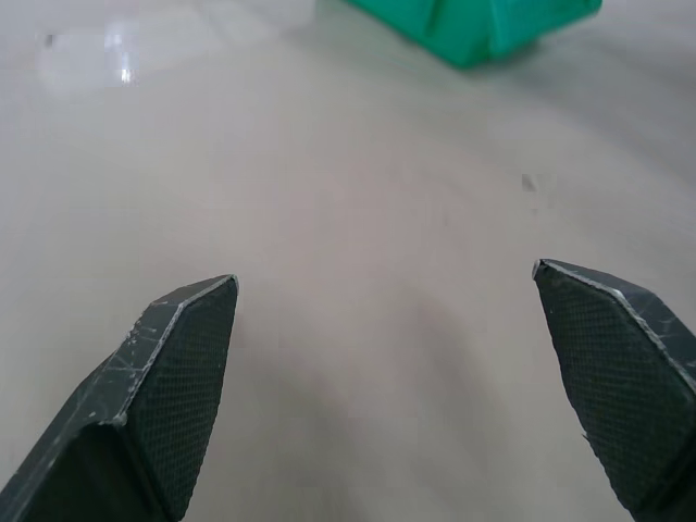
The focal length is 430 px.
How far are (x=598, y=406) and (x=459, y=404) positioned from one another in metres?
0.05

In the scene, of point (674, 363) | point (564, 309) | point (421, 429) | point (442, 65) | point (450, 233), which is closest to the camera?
point (674, 363)

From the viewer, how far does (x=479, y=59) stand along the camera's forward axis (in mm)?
241

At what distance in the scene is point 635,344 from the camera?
0.218 ft

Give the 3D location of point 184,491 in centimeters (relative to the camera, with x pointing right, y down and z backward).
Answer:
(-2.6, 3.7, -6.8)

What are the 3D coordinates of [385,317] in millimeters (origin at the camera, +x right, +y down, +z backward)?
(12, 18, -142)

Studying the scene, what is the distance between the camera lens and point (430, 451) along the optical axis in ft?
0.36

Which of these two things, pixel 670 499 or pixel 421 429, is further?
pixel 421 429

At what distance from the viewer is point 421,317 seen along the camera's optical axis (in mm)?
143

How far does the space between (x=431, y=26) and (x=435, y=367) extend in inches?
8.13

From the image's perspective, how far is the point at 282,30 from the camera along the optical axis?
0.889ft

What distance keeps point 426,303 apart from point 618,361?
7.8 cm

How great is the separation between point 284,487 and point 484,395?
0.06m

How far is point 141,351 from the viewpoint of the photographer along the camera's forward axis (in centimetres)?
6.4

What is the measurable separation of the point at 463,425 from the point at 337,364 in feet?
0.13

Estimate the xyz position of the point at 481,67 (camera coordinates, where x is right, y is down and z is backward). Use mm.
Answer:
(83, -121, -265)

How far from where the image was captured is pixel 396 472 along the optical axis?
0.350ft

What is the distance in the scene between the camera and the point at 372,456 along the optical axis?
0.360ft

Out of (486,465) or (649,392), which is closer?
(649,392)

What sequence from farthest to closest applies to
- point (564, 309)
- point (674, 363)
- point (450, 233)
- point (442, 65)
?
point (442, 65) > point (450, 233) > point (564, 309) > point (674, 363)

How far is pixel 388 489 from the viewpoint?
103 mm

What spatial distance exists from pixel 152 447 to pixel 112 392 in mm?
10

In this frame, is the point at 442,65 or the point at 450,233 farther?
the point at 442,65
